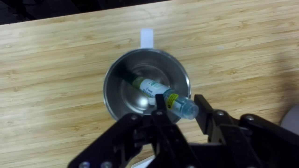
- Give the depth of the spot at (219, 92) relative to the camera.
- The camera is 26.8 centimeters from the spot at (219, 92).
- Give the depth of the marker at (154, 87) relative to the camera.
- The camera is 17.5 centimeters from the marker at (154, 87).
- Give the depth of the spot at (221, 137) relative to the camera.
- The camera is 9.9 centimeters from the spot at (221, 137).
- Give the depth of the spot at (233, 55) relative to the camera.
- The camera is 27.0 centimeters from the spot at (233, 55).
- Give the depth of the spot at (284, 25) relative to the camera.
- The camera is 27.3 centimeters from the spot at (284, 25).
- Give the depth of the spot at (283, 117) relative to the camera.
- The camera is 27.1 centimeters from the spot at (283, 117).
